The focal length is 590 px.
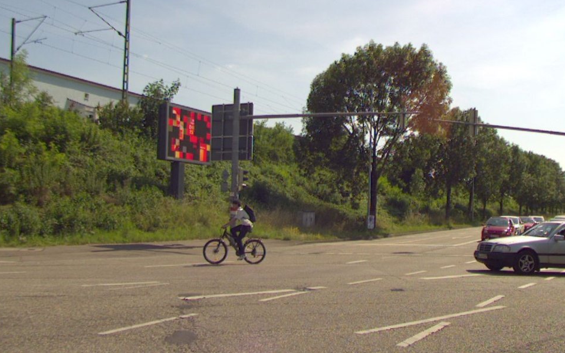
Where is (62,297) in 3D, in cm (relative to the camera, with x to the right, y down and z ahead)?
(-341, 180, 913)

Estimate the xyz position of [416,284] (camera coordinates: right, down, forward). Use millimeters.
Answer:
(2520, 1964, 10900)

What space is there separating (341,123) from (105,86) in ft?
136

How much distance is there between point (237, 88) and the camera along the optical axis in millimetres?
24623

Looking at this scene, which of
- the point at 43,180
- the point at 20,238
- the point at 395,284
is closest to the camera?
the point at 395,284

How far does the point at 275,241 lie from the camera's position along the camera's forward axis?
90.5 ft

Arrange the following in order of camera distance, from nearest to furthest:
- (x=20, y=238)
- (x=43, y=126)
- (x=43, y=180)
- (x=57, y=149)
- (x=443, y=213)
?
(x=20, y=238) < (x=43, y=180) < (x=57, y=149) < (x=43, y=126) < (x=443, y=213)

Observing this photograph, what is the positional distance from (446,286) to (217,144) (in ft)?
54.7

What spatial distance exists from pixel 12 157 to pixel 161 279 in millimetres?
16435

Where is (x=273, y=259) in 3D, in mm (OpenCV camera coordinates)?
(-260, 2531, 18488)

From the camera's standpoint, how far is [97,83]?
6982cm

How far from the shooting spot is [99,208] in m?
25.4

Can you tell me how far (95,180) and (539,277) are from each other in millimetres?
20167

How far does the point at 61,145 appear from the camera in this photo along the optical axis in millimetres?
28275

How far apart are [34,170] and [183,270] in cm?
1363

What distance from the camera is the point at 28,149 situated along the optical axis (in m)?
26.8

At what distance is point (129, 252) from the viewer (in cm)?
2043

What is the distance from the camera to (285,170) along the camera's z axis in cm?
4815

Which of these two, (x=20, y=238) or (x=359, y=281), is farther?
(x=20, y=238)

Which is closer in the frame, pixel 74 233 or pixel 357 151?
pixel 74 233

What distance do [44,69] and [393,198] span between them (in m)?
39.4

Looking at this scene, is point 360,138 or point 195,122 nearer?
point 195,122

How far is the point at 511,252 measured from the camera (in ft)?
47.7
